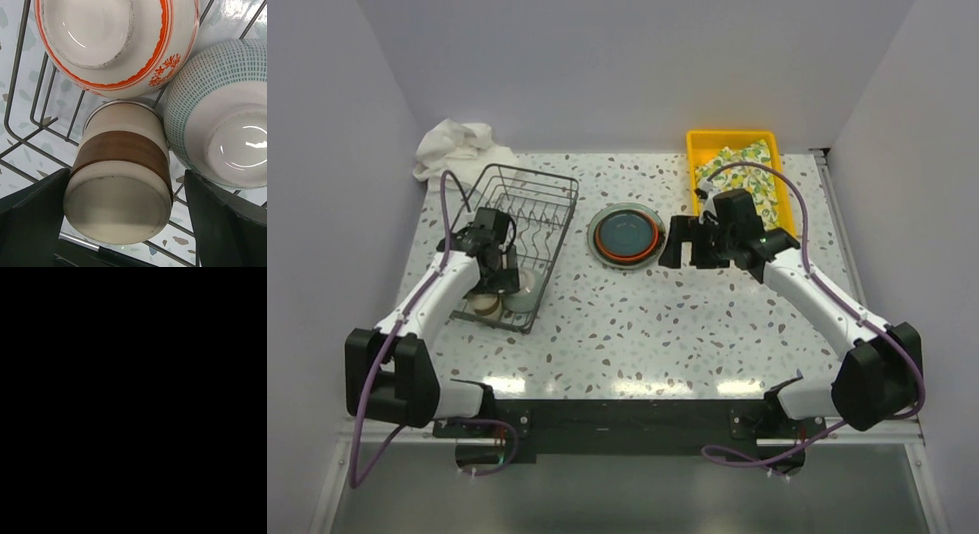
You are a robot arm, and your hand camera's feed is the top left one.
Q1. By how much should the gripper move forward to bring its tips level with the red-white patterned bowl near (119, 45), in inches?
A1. Around 1.0 in to go.

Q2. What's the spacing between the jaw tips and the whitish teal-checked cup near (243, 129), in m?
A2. 0.076 m.

